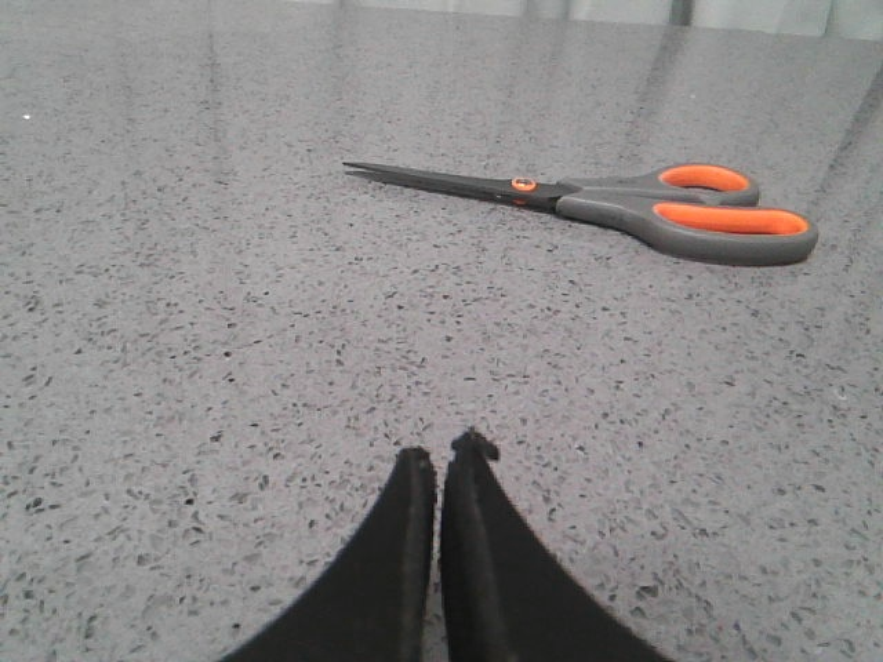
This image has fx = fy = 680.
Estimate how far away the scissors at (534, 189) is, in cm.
28.7
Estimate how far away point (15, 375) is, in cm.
18.6
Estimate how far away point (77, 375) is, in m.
0.188
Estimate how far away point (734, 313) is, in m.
0.242
